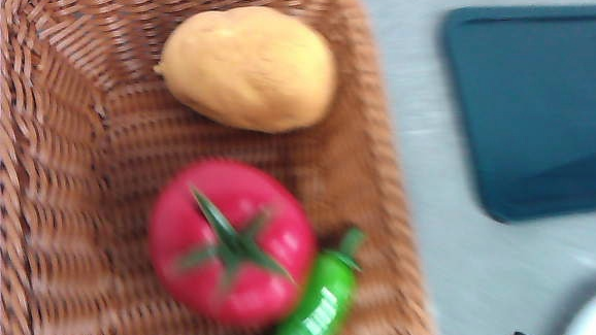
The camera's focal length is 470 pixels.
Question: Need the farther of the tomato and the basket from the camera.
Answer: basket

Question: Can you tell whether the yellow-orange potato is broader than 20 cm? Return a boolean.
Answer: false

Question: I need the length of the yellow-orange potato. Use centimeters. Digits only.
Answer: 9.4

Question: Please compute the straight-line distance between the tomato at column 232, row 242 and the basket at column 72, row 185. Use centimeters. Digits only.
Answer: 10.4

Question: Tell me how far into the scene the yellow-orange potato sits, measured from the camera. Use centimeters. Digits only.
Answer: 24.3

